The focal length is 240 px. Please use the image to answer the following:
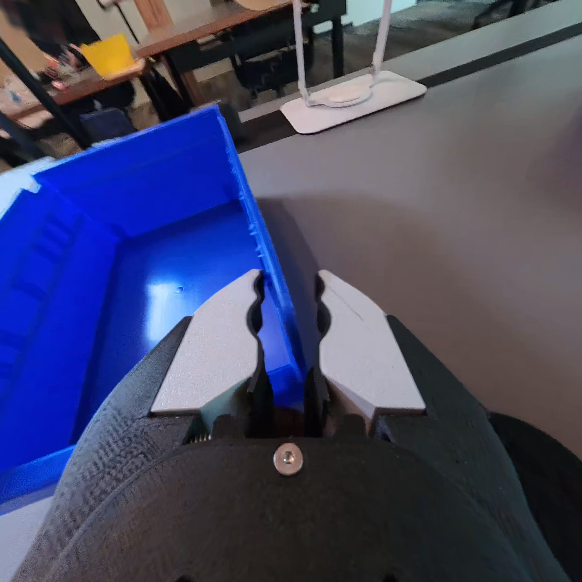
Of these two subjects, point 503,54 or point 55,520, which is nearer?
point 55,520

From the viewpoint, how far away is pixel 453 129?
32.7 centimetres

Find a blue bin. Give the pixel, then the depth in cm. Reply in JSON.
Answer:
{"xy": [188, 252], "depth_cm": 28.8}

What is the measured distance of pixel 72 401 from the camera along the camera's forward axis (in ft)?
0.65

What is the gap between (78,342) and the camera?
0.22 m

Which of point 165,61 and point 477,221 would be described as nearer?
point 477,221

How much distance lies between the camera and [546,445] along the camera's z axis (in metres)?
0.12

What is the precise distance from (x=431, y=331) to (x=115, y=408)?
0.620ft

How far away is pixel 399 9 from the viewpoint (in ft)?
11.39

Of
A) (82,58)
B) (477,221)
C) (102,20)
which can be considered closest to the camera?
(477,221)

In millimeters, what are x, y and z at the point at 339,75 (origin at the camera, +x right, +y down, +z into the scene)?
(340, -1504, 1706)

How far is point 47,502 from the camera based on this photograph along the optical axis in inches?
6.58

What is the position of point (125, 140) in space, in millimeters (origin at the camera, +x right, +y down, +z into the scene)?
(-169, -154, 249)

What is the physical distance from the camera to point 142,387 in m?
0.07

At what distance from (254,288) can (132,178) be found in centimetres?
26.4

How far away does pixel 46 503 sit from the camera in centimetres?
16.7

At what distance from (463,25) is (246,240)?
408.2 cm

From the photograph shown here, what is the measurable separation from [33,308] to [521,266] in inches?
15.43
